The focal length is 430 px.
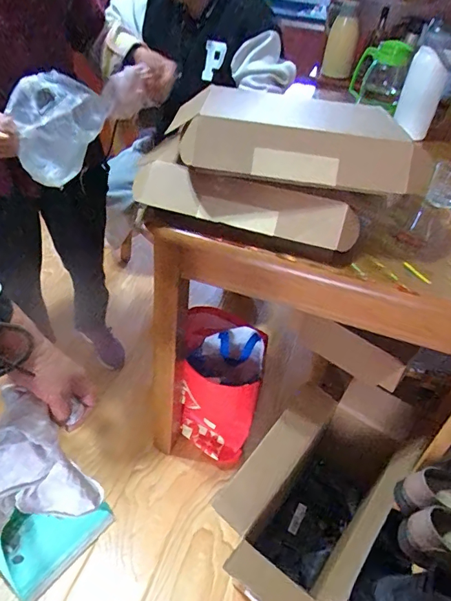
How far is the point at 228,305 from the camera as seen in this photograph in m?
1.599

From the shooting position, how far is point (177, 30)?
1172 millimetres

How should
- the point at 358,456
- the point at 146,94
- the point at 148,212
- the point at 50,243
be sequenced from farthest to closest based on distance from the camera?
the point at 50,243 → the point at 358,456 → the point at 146,94 → the point at 148,212

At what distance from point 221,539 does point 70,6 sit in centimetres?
124.4

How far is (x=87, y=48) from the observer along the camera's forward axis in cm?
91.5

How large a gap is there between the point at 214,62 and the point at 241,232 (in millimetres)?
608

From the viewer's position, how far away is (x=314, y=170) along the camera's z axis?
67.2 cm

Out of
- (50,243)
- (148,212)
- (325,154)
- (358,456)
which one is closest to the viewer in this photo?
(325,154)

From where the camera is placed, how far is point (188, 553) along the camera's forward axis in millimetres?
1038

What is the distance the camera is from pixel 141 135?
1.430m

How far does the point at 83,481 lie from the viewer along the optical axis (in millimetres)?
612

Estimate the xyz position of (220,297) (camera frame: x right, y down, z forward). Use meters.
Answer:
(-0.020, -0.011, 1.584)

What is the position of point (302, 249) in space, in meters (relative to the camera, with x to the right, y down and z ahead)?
(0.126, -0.084, 0.714)

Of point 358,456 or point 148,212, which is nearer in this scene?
point 148,212

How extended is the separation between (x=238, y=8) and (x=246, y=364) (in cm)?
84.1

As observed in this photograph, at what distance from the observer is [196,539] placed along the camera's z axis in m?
1.063

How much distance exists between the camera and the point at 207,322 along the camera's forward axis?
122.0 cm

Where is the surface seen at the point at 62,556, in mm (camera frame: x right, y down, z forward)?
(-375, 587, 999)

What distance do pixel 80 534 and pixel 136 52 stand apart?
42.12 inches

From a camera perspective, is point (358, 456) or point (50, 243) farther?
point (50, 243)

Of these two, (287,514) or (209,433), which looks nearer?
(287,514)

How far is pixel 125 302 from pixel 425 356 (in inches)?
45.70

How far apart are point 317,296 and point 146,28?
101.9 centimetres
